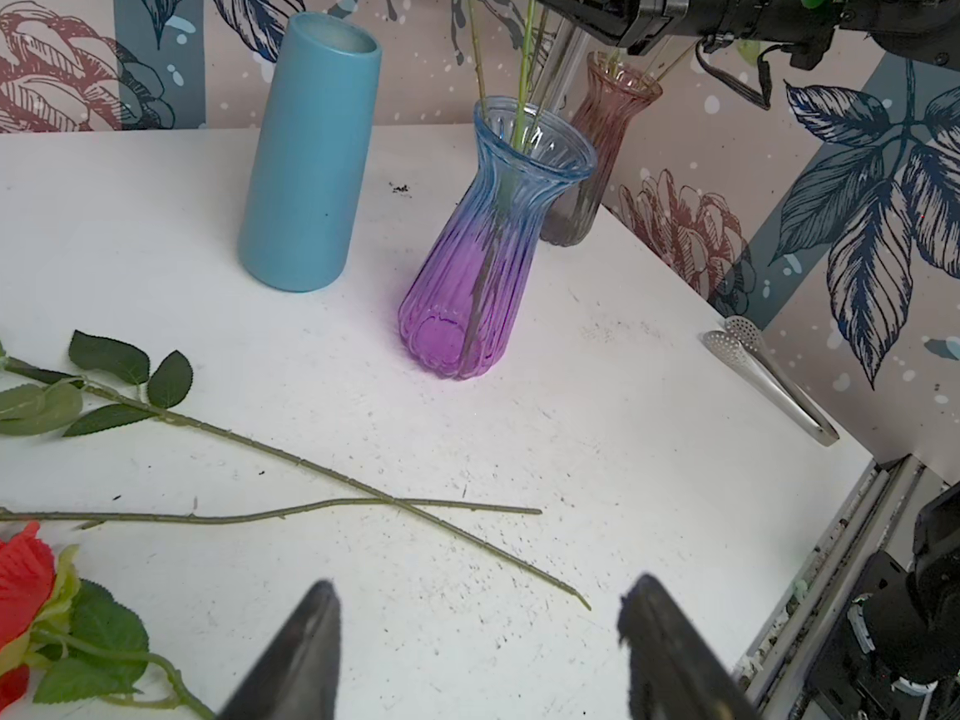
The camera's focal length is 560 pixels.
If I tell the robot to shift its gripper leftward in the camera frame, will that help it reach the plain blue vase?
yes
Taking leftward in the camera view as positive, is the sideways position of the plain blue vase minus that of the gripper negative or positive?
positive
